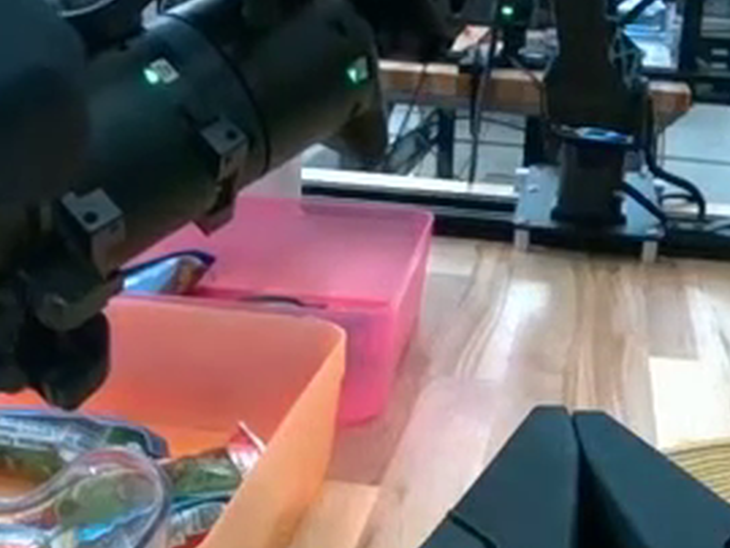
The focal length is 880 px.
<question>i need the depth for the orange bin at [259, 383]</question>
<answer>Roughly 44.7 cm.</answer>
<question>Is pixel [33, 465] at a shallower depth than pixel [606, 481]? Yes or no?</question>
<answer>No.</answer>
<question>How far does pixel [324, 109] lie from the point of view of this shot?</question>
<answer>Roughly 28.8 cm.</answer>
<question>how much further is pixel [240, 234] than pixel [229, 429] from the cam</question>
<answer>Roughly 19.0 cm.</answer>
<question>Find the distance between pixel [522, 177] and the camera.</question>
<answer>Roughly 83.4 cm.</answer>
